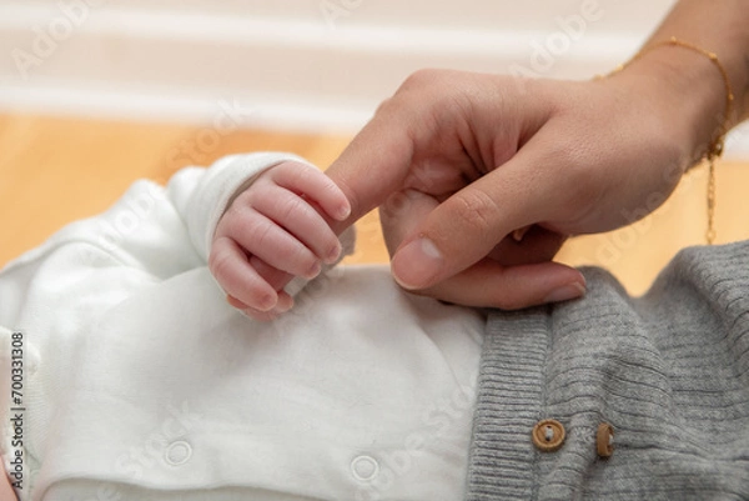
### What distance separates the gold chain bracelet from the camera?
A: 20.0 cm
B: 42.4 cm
B

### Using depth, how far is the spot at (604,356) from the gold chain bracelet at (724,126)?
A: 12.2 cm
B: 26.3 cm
A

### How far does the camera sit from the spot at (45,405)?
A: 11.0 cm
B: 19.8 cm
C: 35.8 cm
C

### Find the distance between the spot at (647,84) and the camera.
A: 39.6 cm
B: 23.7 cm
A

